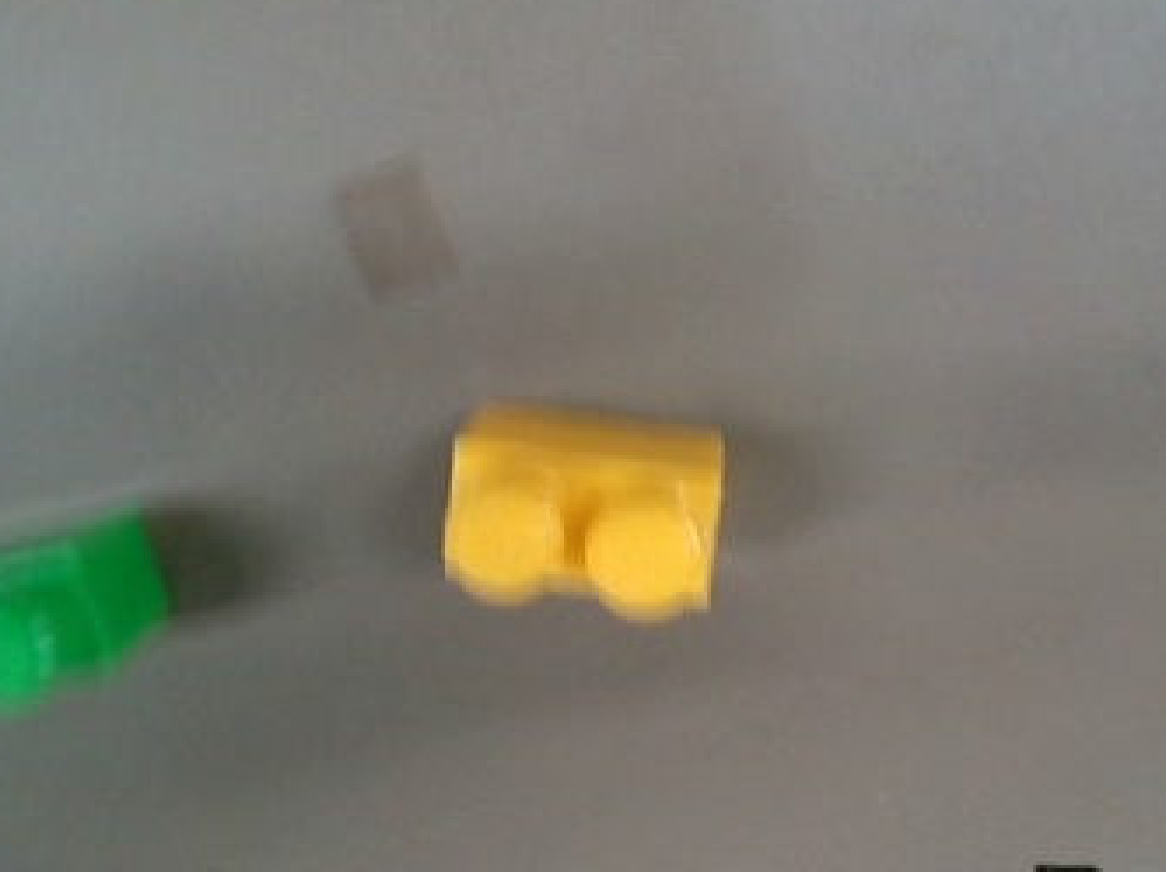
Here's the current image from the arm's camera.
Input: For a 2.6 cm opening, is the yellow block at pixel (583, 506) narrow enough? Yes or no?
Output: no
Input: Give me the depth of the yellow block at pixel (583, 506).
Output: 31.5 cm
